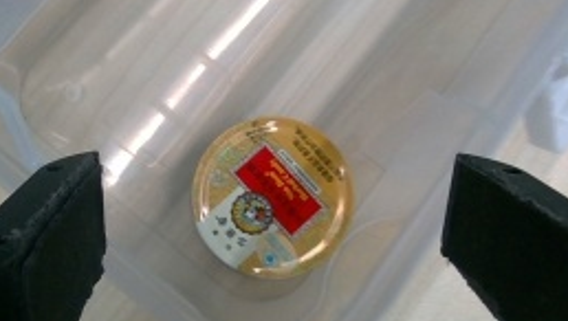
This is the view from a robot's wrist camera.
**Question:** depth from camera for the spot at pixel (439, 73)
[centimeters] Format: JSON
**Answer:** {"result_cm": 25.1}

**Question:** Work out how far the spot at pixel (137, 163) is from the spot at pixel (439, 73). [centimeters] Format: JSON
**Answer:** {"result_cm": 15.9}

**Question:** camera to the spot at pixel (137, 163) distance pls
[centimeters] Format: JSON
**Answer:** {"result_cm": 23.0}

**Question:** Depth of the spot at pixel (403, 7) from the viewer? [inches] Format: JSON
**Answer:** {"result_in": 10.1}

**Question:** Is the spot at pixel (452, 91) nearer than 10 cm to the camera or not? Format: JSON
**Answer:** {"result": false}

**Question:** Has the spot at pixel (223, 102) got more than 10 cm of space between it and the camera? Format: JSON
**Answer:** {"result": true}

